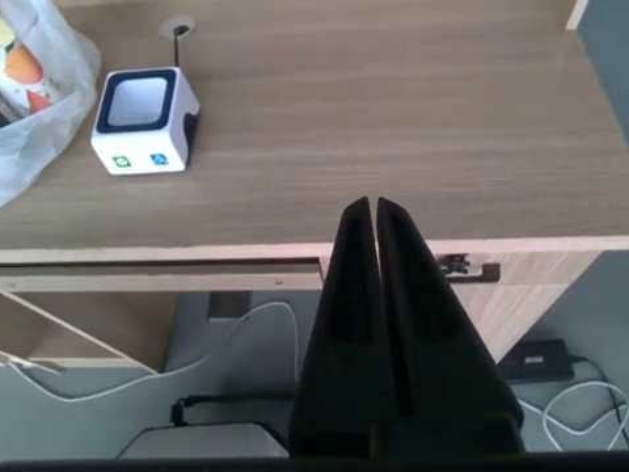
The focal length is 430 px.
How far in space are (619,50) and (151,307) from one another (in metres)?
1.933

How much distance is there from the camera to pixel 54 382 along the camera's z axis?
1115 mm

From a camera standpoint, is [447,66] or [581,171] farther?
[447,66]

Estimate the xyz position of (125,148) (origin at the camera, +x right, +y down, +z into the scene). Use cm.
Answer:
(-21.2, -9.8, 49.1)

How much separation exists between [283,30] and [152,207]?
13.99 inches

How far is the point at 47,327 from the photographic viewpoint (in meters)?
1.084

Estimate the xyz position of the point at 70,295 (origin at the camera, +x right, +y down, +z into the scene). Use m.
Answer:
(-0.464, 0.114, 0.835)

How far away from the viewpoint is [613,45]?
164.7 cm

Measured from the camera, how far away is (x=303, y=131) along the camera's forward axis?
54.1cm

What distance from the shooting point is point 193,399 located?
1040 millimetres

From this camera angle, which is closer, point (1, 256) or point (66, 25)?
point (1, 256)

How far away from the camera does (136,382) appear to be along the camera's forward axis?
1089 millimetres

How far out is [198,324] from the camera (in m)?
1.152

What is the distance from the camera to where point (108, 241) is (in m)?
0.474

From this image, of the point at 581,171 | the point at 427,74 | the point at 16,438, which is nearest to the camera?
the point at 581,171

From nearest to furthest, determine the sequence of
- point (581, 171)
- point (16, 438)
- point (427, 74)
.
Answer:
1. point (581, 171)
2. point (427, 74)
3. point (16, 438)

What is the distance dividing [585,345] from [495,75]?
824 mm

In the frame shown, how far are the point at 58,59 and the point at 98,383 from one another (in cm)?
82.9

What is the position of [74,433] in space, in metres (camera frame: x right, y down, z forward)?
(-0.568, 0.468, 1.038)

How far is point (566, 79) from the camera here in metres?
0.542

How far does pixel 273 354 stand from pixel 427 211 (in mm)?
741

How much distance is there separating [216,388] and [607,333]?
996mm
